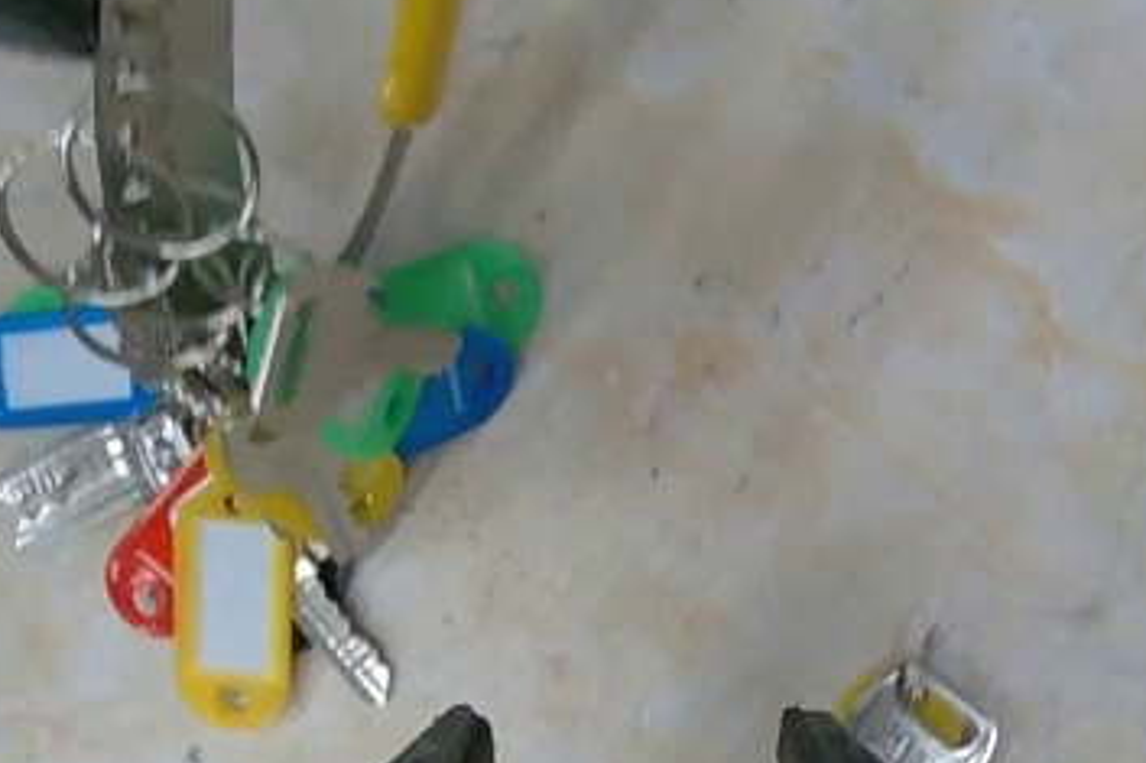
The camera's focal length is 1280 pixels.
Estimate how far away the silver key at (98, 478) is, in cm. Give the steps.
Physical size ≈ 1.7 cm
Endpoints: (83, 434), (111, 517)
Apparent size = sqrt((111 - 83)^2 + (517 - 434)^2) = 88 px
Distance = focal length * physical size / apparent size = 1280 * 1.7 / 88 = 24.7 cm
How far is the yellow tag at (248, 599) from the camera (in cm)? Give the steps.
Physical size ≈ 2.1 cm
Endpoints: (176, 599), (290, 599)
Apparent size = 290 - 176 = 114 px
Distance = focal length * physical size / apparent size = 1280 * 2.1 / 114 = 23.6 cm
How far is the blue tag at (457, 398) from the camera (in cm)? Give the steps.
Physical size ≈ 2.9 cm
Endpoints: (405, 460), (506, 341)
Apparent size = sqrt((506 - 405)^2 + (460 - 341)^2) = 156 px
Distance = focal length * physical size / apparent size = 1280 * 2.9 / 156 = 23.8 cm
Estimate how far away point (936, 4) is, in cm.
22.8
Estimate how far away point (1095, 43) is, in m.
0.225
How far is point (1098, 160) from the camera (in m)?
0.225
